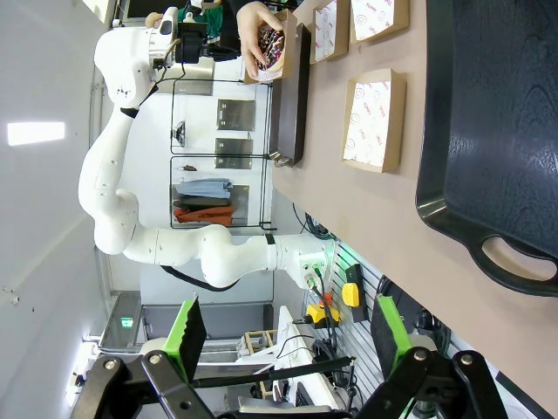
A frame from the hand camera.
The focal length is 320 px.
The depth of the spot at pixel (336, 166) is 0.60 m.
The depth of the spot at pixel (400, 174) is 0.41 m.
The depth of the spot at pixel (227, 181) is 4.23 m.
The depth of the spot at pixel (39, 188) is 2.24 m.
